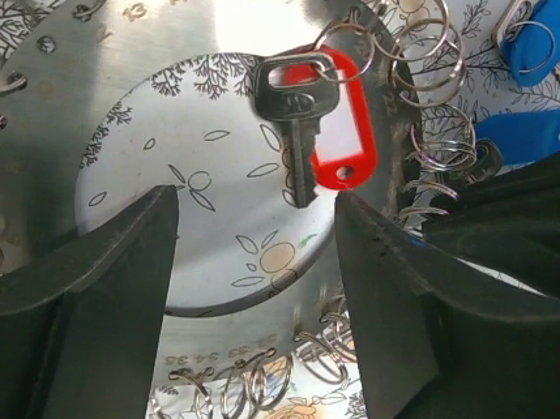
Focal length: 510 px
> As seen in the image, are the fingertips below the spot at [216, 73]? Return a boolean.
True.
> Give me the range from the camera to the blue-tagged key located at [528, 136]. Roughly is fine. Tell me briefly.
19 centimeters from the camera.
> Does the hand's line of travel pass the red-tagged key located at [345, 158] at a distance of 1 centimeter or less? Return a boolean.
false
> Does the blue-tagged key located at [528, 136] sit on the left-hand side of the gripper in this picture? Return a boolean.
false
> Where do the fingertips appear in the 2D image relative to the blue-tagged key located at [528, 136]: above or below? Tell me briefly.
In the 2D image, the fingertips are below the blue-tagged key located at [528, 136].
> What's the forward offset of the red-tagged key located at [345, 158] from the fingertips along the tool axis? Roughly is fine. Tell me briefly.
About 2 centimeters.
